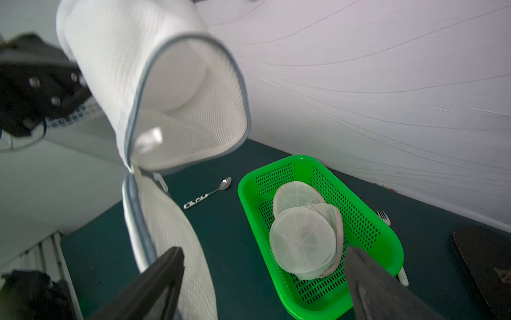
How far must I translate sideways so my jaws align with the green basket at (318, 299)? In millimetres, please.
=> right: 120
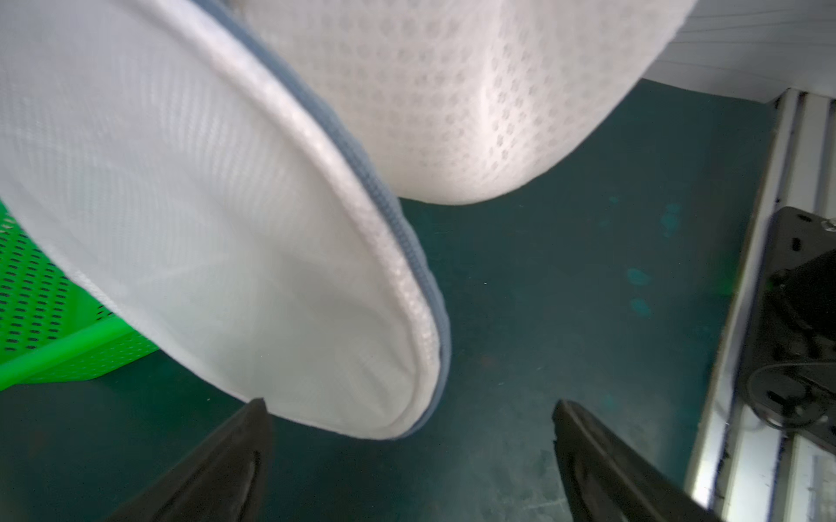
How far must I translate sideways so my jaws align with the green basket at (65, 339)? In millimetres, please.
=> left: 222
